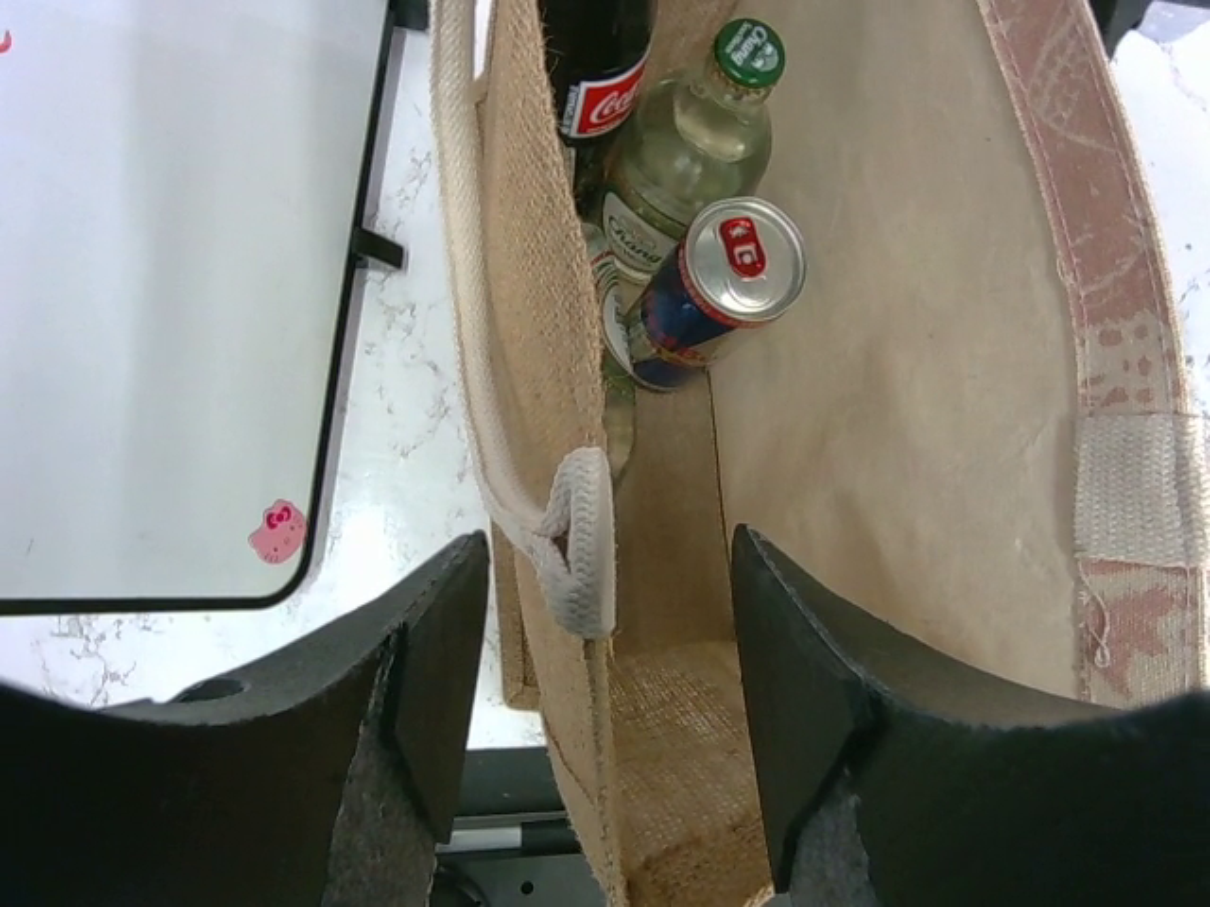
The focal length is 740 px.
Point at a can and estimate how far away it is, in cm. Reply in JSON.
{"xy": [732, 274], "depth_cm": 28.7}
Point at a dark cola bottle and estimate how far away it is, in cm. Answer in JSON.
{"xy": [598, 38], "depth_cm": 26.8}
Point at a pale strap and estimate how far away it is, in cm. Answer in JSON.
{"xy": [577, 581], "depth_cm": 12.9}
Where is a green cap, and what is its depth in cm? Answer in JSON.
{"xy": [749, 51], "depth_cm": 25.8}
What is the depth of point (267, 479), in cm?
33.3
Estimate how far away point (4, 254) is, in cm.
24.3
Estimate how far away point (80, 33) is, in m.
0.26
